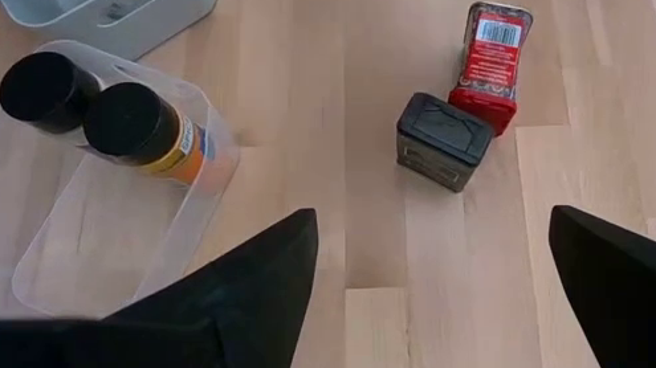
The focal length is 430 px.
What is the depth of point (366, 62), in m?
0.378
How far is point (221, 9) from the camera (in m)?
0.396
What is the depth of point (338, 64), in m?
0.378
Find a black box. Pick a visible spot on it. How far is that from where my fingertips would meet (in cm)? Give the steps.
Where the fingertips would meet: at (433, 227), depth ≈ 10.9 cm
Black box: at (444, 137), depth ≈ 27.2 cm
Forward = object depth - fingertip depth = 27.2 - 10.9 = 16.3 cm
Right of the fingertips ≈ 2.3 cm
Down from the fingertips ≈ -2.9 cm
Distance = √(forward² + right² + down²) = √(16.3² + 2.3² + (-2.9)²) = 16.7 cm
